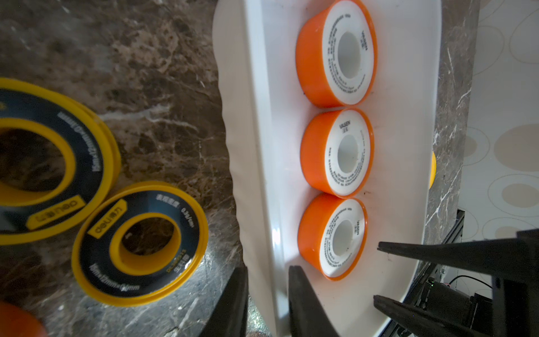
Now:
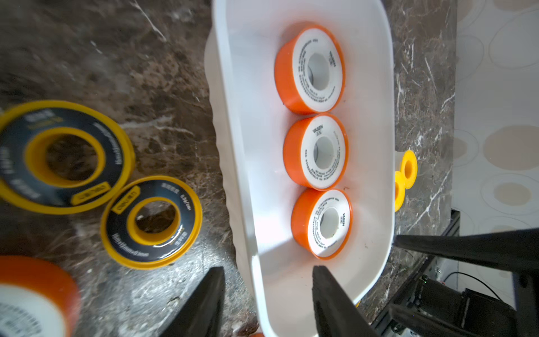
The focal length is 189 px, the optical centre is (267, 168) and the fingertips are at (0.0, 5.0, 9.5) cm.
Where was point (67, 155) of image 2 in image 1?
[21, 156]
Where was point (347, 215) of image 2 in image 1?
[362, 225]
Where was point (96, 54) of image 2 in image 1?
[63, 14]
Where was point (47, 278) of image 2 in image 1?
out of view
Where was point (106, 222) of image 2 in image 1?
[80, 251]
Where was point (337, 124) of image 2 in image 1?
[363, 120]
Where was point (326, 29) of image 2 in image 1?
[360, 2]
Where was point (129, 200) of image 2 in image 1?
[113, 220]
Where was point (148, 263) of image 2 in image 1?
[139, 297]
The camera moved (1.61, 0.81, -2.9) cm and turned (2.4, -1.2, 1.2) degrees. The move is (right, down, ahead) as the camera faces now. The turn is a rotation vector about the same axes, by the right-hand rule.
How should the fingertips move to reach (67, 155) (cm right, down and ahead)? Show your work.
Same point in image 1: (21, 156)
Lens distortion: small
Without the rotation = (21, 156) rotated by (-2.4, 1.2, -1.2) degrees = (32, 169)
Shift in x = 32 - 67 = -35 px
Pixels from centre = 32 - 267 = -235 px
Depth = (focal length × move right - pixels from centre × move ahead) / shift = (189 × 1.61 - (-235) × (-2.9)) / (-35) = (304.29 - 681.5) / (-35) = -377.21 / (-35) = 10.8 cm
Right of the camera = (x - centre x) × depth / focal length = (67 - 267) × 10.8 / 189 = -11.4 cm
Down from the camera = (y - centre y) × depth / focal length = (155 - 168) × 10.8 / 189 = -0.7 cm
Offset = (right, down, depth) - fingertips = (-11.4, -0.7, 10.8) - (0.0, 5.0, 9.5) = (-11.4, -5.7, 1.3) cm
Would the fingertips close on that exact spot? no
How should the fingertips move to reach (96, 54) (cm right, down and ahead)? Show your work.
Same point in image 1: (63, 14)
Lens distortion: small
Without the rotation = (63, 14) rotated by (-2.4, 1.2, -1.2) degrees = (75, 34)
Shift in x = 75 - 96 = -21 px
Pixels from centre = 75 - 267 = -192 px
Depth = (focal length × move right - pixels from centre × move ahead) / shift = (189 × 1.61 - (-192) × (-2.9)) / (-21) = (304.29 - 556.8) / (-21) = -252.51 / (-21) = 12.0 cm
Right of the camera ≈ -10.8 cm
Down from the camera ≈ -6.8 cm
Offset = (right, down, depth) - fingertips = (-10.8, -6.8, 12.0) - (0.0, 5.0, 9.5) = (-10.8, -11.8, 2.5) cm
Would the fingertips close on that exact spot? no
